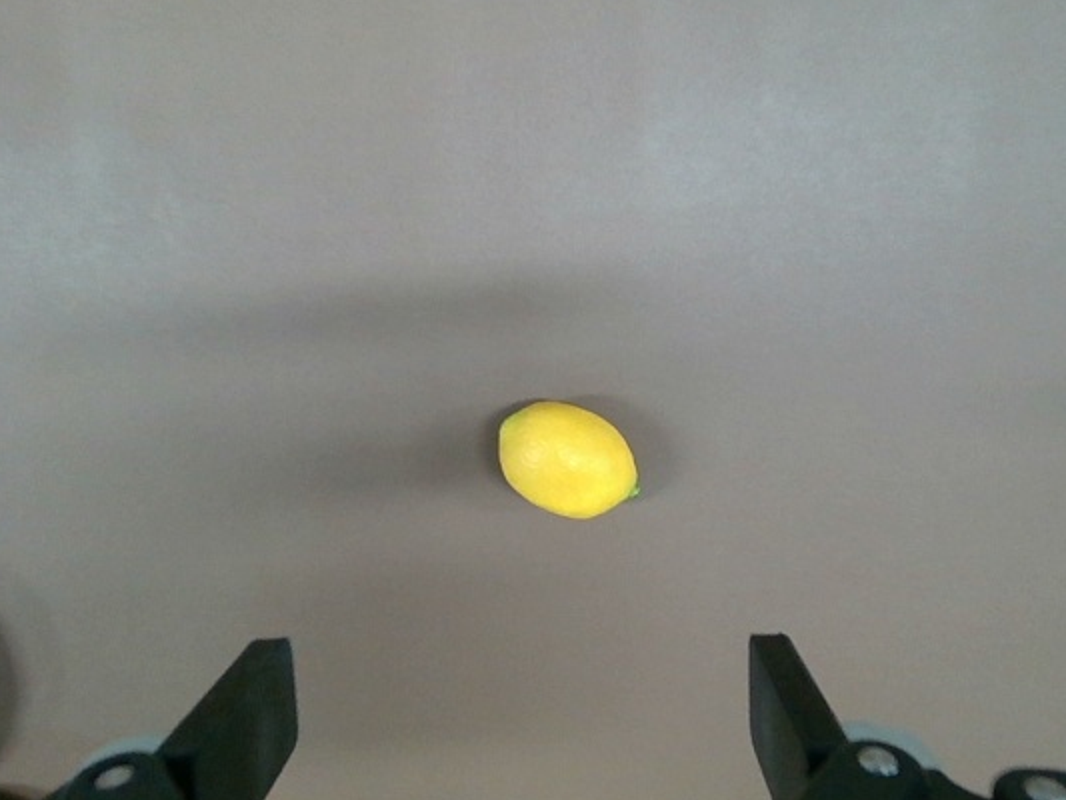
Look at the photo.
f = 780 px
How wide is the lemon, for grasping purposes? Roughly is fine. 78 mm
Please report the distance between the lens and the lemon. Roughly is fine. 434 mm
